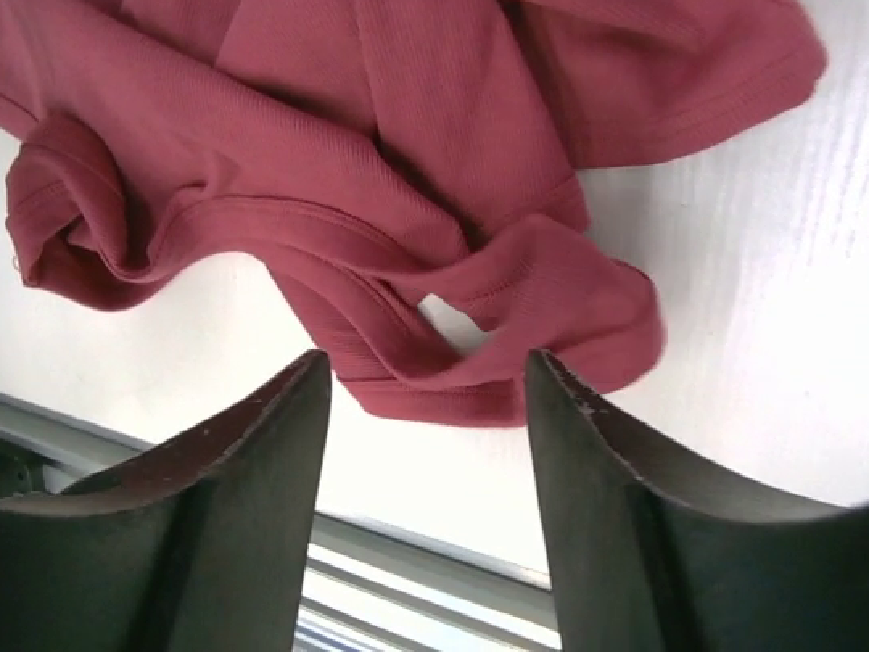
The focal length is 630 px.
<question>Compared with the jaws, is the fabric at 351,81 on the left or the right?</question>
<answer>left</answer>
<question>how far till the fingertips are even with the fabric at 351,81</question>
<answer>11.3 cm</answer>
